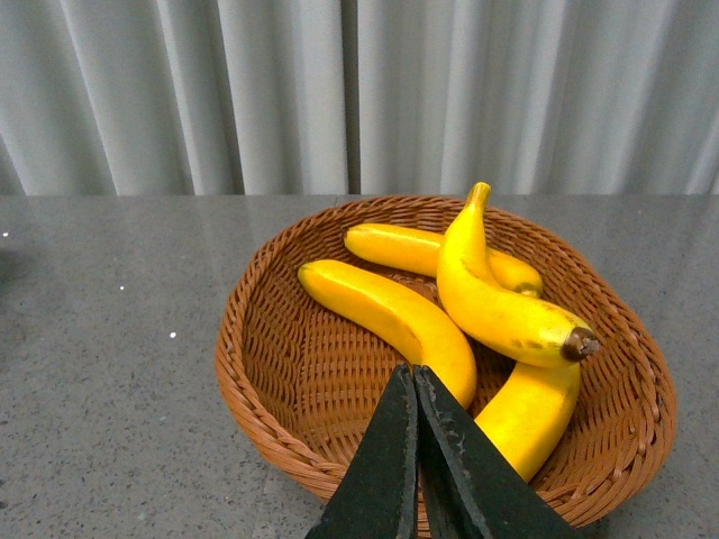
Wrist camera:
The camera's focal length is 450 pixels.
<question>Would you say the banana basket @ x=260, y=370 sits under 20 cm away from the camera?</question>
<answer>no</answer>
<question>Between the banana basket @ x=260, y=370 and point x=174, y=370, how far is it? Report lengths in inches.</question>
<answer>That's roughly 3.9 in.</answer>
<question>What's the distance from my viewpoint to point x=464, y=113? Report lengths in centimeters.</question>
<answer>Its depth is about 59.8 cm.</answer>
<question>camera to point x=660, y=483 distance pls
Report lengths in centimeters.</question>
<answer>25.4 cm from the camera.</answer>
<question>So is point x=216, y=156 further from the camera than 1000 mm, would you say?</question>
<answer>no</answer>
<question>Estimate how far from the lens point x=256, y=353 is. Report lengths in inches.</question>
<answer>11.0 in.</answer>
